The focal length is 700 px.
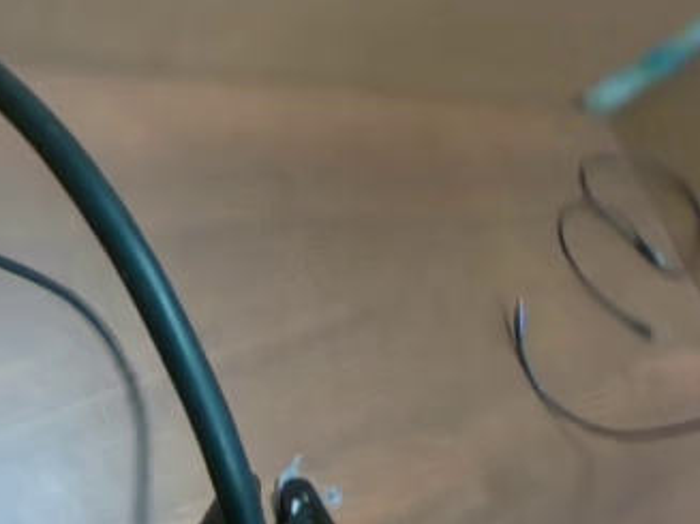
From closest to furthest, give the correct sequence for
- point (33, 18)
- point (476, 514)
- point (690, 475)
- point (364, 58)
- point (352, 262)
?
point (33, 18), point (476, 514), point (352, 262), point (364, 58), point (690, 475)

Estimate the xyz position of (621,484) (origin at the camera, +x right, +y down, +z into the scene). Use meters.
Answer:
(0.275, 0.228, 0.740)

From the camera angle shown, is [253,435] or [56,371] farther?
[253,435]

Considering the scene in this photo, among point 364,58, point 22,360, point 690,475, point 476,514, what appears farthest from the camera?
point 690,475

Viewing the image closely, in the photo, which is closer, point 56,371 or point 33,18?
point 56,371

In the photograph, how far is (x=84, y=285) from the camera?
0.487 metres

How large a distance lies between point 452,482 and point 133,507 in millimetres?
286

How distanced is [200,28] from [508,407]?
45.5cm

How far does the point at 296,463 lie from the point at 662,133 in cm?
79.1

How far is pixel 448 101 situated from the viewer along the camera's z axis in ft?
2.859

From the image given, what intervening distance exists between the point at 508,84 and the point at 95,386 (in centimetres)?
67.5

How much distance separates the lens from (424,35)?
0.744 m

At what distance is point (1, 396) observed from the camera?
1.381ft

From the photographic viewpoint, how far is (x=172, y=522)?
452 mm

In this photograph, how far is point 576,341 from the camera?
805 millimetres

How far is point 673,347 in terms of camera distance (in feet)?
3.002

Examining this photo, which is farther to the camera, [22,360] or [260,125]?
[260,125]

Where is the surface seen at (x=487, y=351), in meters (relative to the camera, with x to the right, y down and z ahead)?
(0.134, 0.089, 0.708)

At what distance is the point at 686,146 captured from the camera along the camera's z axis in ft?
3.374

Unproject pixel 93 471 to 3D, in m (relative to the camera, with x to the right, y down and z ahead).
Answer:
(-0.167, 0.136, 0.436)

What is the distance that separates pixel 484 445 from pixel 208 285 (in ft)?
0.972

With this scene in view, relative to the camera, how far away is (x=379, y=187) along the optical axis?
72.6cm

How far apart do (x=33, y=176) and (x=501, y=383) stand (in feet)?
1.548
